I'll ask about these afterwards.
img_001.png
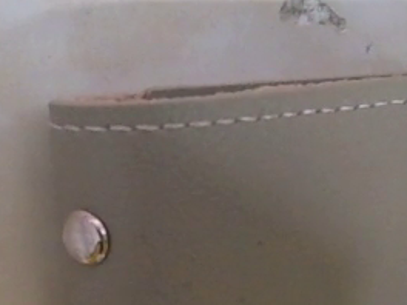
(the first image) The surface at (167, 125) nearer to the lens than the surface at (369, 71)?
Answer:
yes
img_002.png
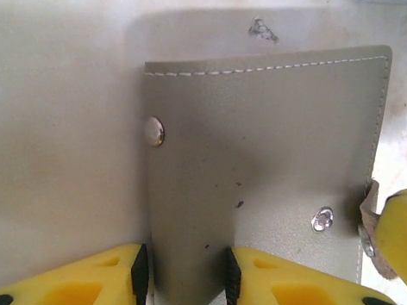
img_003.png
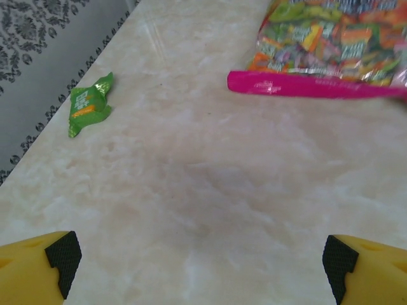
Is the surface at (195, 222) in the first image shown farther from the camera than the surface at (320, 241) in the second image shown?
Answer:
no
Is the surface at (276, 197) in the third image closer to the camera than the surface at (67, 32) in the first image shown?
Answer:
no
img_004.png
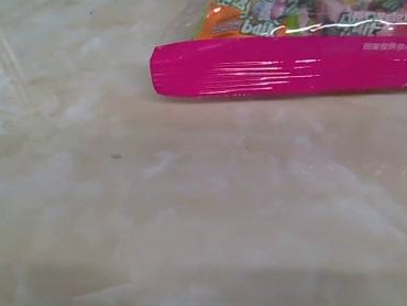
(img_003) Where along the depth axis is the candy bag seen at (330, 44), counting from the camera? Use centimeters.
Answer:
around 25.6 cm
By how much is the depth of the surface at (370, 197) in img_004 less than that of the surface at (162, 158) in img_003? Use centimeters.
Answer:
9.3 cm
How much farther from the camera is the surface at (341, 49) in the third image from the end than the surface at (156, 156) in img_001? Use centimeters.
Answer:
2.6 cm
